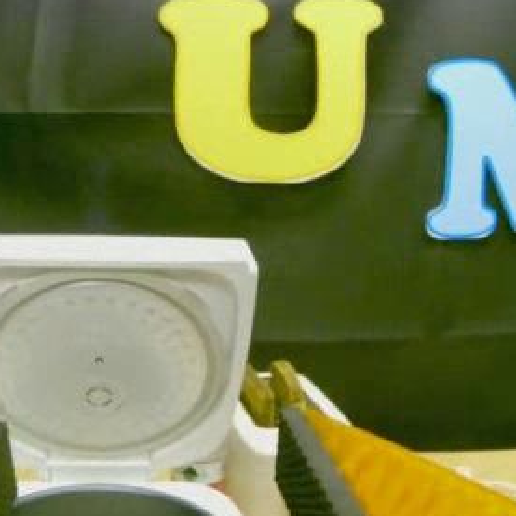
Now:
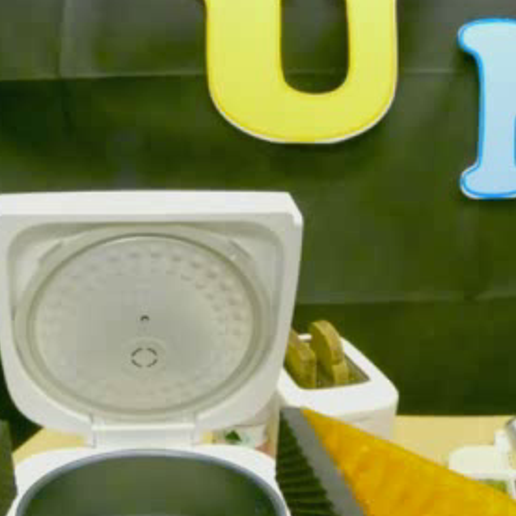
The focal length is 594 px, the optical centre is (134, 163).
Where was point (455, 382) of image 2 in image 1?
[415, 419]
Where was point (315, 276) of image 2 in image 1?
[275, 317]
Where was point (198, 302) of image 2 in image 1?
[153, 345]
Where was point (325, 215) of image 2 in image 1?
[288, 255]
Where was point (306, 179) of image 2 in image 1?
[271, 219]
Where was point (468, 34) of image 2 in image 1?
[438, 74]
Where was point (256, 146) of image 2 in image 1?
[222, 185]
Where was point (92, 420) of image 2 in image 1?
[47, 455]
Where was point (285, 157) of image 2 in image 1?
[251, 196]
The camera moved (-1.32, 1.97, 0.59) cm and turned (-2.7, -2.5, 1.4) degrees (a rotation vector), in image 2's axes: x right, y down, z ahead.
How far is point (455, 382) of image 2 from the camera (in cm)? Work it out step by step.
Match in image 1: (415, 419)
Lens distortion: too large to triangulate
Estimated depth ≈ 85.5 cm
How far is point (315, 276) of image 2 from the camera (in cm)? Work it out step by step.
Match in image 1: (275, 317)
Lens distortion: too large to triangulate
Estimated depth ≈ 91.5 cm
